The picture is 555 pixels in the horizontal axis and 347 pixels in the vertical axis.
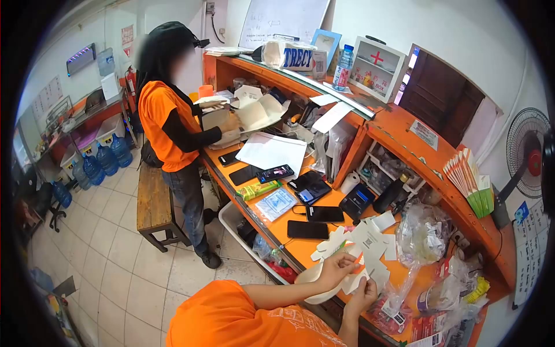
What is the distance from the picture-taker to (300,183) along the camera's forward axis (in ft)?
2.69

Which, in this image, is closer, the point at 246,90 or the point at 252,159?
the point at 252,159

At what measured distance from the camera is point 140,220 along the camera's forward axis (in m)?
0.89

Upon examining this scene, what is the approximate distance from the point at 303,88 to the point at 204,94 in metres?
0.89

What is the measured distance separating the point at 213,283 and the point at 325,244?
0.44 metres

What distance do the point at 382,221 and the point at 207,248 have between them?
1.18m

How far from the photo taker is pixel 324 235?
2.103 ft

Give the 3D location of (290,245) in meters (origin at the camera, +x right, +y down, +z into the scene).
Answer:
(0.025, 0.256, 0.600)

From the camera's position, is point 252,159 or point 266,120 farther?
point 266,120

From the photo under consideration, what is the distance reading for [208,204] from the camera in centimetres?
153.9

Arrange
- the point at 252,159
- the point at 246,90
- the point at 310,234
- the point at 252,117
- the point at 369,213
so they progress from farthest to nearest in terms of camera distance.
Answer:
the point at 246,90
the point at 252,117
the point at 252,159
the point at 369,213
the point at 310,234

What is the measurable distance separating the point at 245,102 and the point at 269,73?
53.7cm

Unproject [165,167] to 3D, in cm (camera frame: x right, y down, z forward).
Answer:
(-58.8, -3.4, 74.7)

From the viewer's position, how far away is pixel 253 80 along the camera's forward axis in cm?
141.9

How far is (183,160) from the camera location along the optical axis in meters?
0.76

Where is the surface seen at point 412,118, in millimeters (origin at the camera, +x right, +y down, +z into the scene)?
(616, -268, 660)

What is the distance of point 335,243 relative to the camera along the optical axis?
0.63 m

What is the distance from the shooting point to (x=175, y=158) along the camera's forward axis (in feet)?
2.35

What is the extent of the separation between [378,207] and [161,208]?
1.31 meters

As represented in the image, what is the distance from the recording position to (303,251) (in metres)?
0.59

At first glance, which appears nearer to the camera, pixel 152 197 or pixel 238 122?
pixel 238 122

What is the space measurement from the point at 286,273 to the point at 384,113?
1.01 meters

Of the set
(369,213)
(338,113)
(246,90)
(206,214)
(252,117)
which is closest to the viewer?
(338,113)
